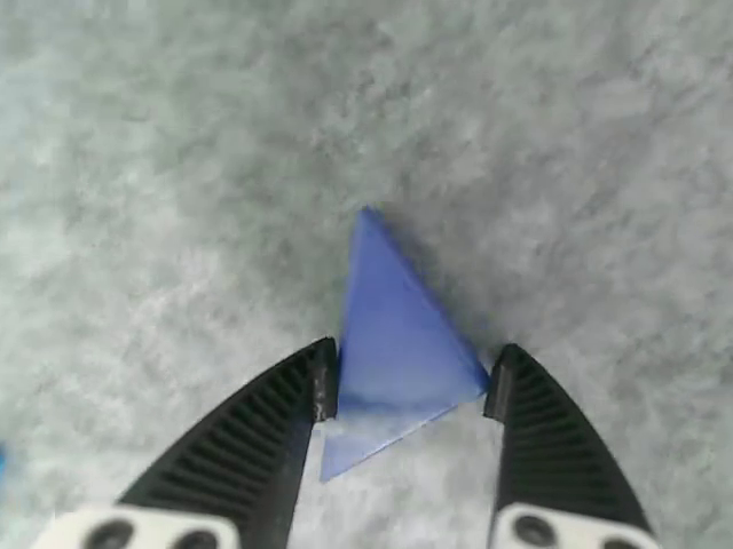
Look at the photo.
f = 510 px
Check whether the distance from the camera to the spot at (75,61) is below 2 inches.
No
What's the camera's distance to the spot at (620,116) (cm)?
10.4 centimetres
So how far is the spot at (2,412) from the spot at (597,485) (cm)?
15.5 centimetres
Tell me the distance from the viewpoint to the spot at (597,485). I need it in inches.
3.3 inches
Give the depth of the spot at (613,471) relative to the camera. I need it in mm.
86 millimetres
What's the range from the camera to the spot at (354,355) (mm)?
118 millimetres
